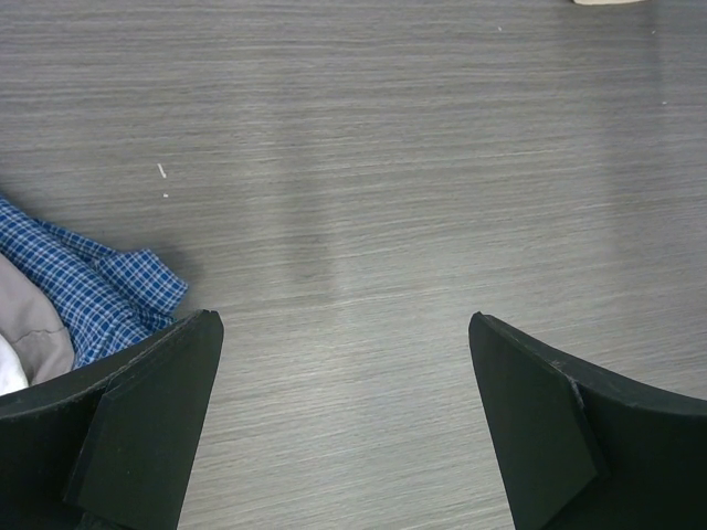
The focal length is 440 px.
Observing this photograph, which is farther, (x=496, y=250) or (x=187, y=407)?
(x=496, y=250)

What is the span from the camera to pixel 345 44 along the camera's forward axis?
1.090 feet

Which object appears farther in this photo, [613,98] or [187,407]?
[613,98]

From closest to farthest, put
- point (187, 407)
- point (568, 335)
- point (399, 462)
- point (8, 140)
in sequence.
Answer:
point (187, 407), point (8, 140), point (399, 462), point (568, 335)

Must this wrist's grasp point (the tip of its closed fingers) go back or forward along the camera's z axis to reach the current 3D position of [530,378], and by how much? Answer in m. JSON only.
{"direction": "back", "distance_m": 0.050}

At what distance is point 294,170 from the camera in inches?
12.91

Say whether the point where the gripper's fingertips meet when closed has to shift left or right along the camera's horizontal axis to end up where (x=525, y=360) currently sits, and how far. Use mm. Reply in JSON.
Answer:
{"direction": "right", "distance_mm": 44}

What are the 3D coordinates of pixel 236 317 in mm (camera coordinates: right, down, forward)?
(-88, 37, 323)

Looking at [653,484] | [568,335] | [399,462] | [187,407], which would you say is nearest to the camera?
[653,484]

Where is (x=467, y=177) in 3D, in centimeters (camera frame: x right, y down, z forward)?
(9.3, -7.4, 35.7)

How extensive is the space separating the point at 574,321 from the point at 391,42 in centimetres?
28.4

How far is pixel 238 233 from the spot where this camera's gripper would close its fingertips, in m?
0.196

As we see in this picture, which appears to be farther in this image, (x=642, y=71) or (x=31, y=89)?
(x=642, y=71)

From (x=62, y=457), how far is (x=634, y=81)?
1.578 ft

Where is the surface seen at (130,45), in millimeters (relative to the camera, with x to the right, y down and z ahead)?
(-157, -156, 302)

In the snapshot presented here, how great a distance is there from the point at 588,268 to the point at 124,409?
0.394 meters

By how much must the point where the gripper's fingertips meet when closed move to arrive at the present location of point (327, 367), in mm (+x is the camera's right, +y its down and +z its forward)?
(-18, 60, 189)

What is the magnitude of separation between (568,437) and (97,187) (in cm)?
32.2

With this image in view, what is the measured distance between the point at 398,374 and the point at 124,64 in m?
0.306

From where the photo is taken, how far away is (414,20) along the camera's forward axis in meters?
0.343

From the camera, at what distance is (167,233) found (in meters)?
0.311

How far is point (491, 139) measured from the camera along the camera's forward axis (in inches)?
14.19

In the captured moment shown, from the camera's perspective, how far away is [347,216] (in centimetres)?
33.8

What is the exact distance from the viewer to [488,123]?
35.9 centimetres

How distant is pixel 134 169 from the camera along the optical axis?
0.305 m

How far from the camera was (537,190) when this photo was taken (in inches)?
14.61

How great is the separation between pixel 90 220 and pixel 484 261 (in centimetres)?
30.1
